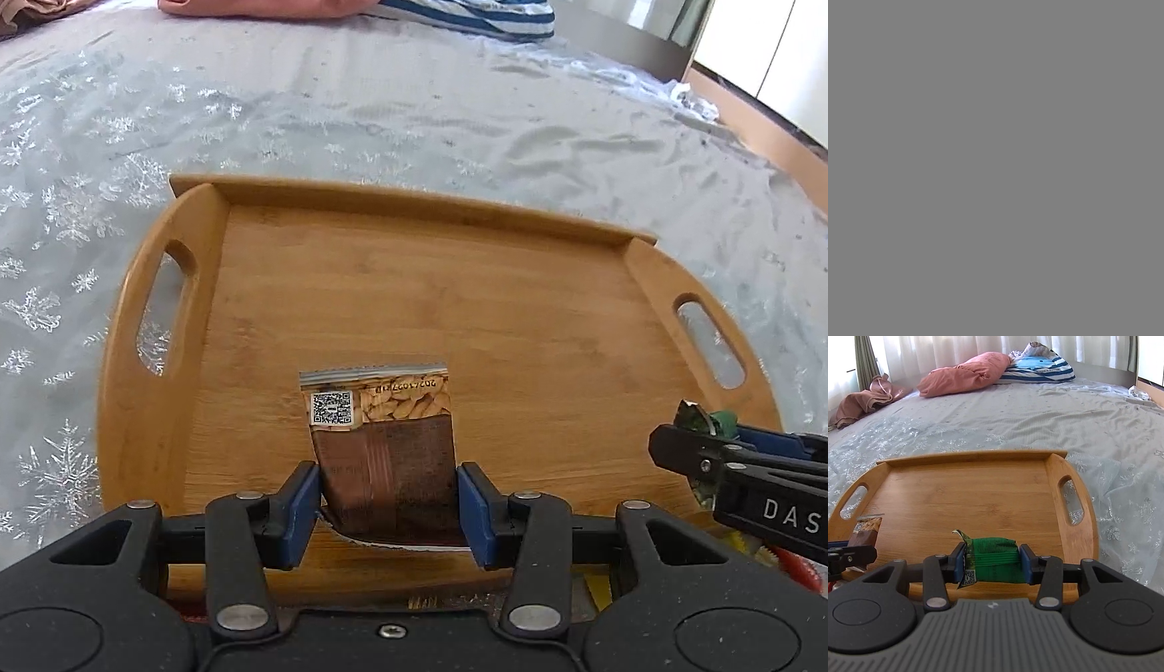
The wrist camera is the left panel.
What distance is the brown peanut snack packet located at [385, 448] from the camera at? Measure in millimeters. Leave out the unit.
153
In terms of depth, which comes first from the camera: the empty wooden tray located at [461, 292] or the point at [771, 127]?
empty wooden tray located at [461, 292]
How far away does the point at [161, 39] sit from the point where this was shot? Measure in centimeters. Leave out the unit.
62.0
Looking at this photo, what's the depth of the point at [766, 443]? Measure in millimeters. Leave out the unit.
171
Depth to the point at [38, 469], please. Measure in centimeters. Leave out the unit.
15.5
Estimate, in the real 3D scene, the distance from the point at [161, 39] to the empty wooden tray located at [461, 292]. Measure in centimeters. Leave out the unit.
70.4
